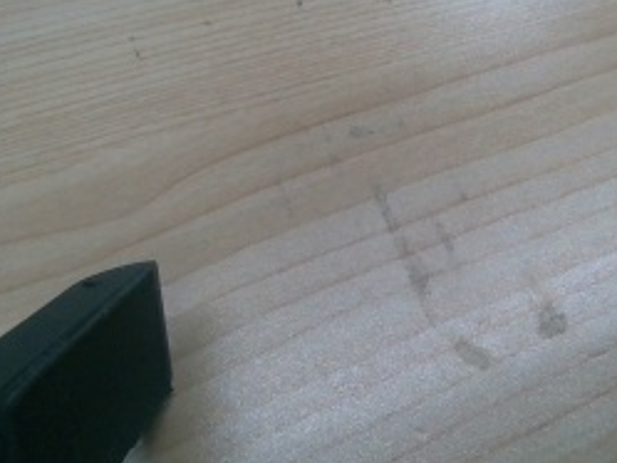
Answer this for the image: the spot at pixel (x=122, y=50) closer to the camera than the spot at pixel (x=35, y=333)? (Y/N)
N.
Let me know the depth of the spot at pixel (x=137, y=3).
5.9 in.
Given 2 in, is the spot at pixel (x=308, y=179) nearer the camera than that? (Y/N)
N.
